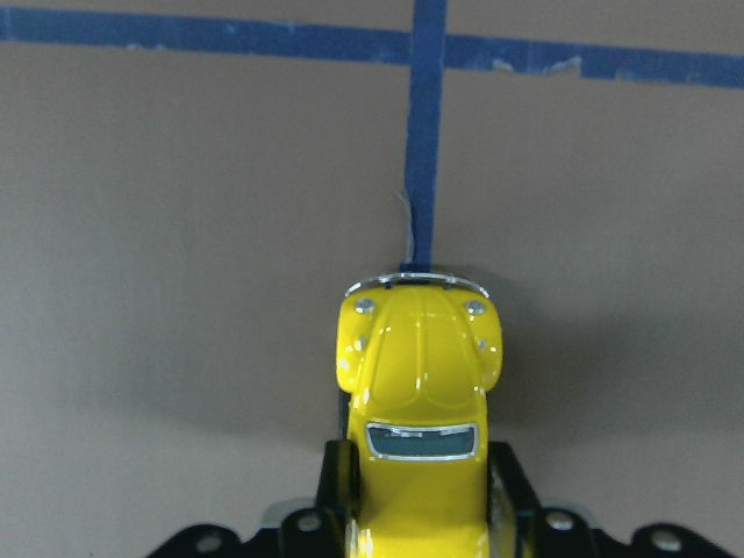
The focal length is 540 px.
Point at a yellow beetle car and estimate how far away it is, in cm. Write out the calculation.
Pixel: (420, 349)
Endpoints: (348, 415), (486, 415)
Apparent size = 486 - 348 = 138 px
Physical size ≈ 3.6 cm
Distance = focal length * physical size / apparent size = 540 * 3.6 / 138 = 14.1 cm
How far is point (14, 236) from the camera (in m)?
0.165
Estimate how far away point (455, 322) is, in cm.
14.5
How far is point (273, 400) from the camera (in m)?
0.175
